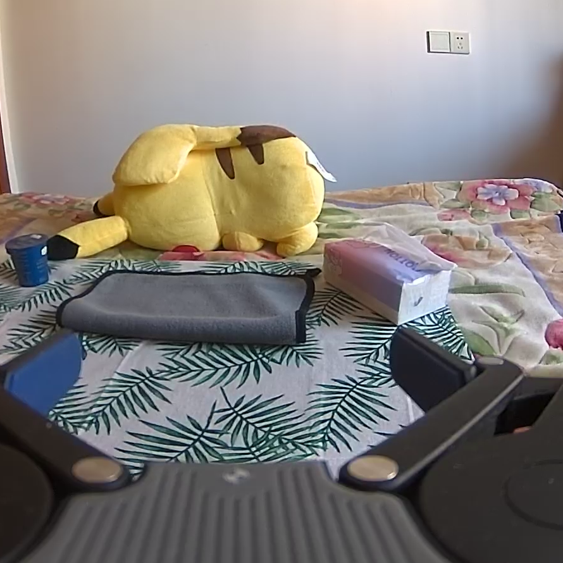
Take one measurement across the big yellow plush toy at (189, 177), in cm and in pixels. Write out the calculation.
Actual span ≈ 21.3 cm
Edges: (189, 125), (191, 245)
Span in the image = √((191 - 189)² + (245 - 125)²) = 120 px
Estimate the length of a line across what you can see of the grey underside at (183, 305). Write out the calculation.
Actual span ≈ 27.6 cm
Edges: (65, 302), (299, 309)
Span in the image = √((299 - 65)² + (309 - 302)²) = 234 px
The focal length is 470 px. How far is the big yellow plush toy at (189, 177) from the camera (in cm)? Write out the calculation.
Distance from the camera = focal length × actual span / span in the image = 470 × 21.3 / 120 = 83.4 cm
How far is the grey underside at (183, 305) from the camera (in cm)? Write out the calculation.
Distance from the camera = focal length × actual span / span in the image = 470 × 27.6 / 234 = 55.4 cm
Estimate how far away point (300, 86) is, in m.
1.71
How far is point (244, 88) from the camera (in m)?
1.75
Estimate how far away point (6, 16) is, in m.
1.79
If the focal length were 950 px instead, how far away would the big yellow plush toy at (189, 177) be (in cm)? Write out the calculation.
Distance from the camera = focal length × actual span / span in the image = 950 × 21.3 / 120 = 168.6 cm
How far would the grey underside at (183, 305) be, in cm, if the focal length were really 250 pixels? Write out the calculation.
Distance from the camera = focal length × actual span / span in the image = 250 × 27.6 / 234 = 29.5 cm
